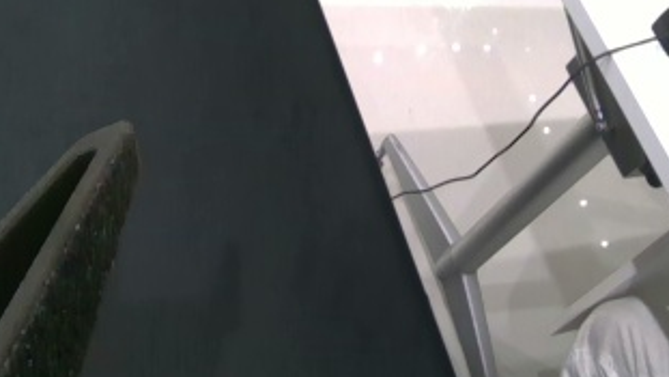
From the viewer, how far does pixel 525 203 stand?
3.278 ft

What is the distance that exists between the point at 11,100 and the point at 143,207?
0.402 feet

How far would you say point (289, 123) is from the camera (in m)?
0.551

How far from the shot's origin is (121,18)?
556 mm

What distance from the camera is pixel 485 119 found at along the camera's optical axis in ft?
5.247

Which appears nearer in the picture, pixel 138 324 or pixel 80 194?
pixel 80 194

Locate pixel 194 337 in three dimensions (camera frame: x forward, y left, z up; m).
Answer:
(0.451, 0.090, -0.095)

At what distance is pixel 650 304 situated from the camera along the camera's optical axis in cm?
88.2

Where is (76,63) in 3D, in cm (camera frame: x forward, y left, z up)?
(52.2, 19.3, 9.3)

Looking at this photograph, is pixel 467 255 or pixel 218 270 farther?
pixel 467 255

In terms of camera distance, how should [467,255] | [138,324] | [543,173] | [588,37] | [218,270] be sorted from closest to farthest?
[138,324] → [218,270] → [588,37] → [543,173] → [467,255]

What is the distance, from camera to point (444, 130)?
155.1 centimetres

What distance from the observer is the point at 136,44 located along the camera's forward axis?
54.7cm

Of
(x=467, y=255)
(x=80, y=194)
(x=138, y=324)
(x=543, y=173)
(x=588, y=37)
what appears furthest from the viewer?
(x=467, y=255)

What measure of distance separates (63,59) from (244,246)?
19.8 centimetres

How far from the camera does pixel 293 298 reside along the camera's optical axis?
1.586ft

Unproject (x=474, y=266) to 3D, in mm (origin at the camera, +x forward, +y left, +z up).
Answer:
(1155, -231, -128)

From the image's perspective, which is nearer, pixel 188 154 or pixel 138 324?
pixel 138 324

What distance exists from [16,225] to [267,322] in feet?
1.255

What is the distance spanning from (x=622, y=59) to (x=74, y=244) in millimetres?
734

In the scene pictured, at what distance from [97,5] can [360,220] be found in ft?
0.885

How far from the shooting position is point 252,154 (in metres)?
0.528

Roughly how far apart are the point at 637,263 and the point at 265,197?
1.938ft
